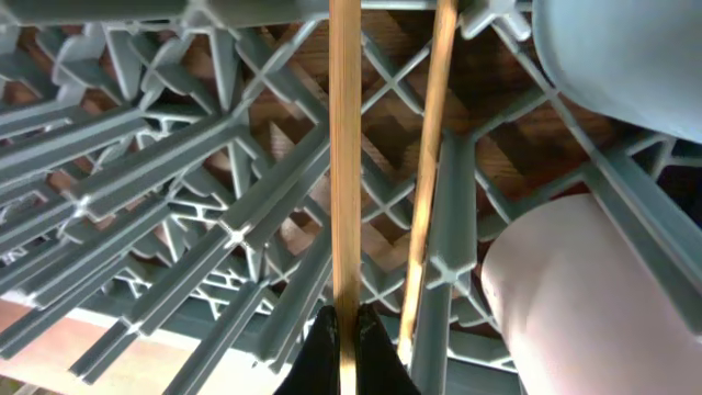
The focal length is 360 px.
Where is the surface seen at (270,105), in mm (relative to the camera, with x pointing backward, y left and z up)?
(-169, 39, 44)

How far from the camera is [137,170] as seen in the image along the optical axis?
0.120 meters

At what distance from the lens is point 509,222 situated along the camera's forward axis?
0.476 ft

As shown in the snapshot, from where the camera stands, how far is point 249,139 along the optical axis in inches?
6.77

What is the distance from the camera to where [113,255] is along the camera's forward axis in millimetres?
175

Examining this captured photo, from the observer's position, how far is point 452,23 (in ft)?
0.370

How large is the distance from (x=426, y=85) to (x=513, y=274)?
7.8cm

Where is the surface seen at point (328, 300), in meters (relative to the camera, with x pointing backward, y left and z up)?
(-0.206, 0.013, -0.059)

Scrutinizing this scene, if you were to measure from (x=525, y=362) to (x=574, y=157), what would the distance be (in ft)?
0.275

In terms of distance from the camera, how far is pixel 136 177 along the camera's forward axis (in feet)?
0.393

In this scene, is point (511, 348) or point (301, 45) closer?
point (511, 348)

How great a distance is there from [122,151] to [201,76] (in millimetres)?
71

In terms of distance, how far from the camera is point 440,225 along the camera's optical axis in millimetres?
90

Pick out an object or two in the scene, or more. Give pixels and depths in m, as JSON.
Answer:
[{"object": "pink-white cup", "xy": [570, 296], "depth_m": 0.103}]

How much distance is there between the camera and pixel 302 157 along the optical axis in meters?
0.127

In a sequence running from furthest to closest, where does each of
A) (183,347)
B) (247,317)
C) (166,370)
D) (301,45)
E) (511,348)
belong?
(166,370) → (183,347) → (247,317) → (301,45) → (511,348)

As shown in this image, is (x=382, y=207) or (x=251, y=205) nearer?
(x=251, y=205)

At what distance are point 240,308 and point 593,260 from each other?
0.174 m
